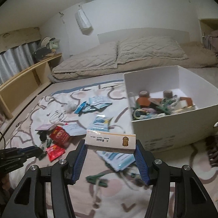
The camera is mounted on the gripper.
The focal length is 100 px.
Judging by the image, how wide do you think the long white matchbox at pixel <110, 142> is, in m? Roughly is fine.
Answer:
0.02 m.
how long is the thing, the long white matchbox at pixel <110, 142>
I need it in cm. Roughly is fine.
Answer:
5 cm.
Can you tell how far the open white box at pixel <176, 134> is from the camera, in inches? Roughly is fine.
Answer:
7 in.
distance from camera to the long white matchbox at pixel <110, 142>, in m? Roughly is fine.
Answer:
0.11 m.
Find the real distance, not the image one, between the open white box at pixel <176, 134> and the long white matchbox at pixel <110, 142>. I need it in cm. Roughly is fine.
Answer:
16 cm.
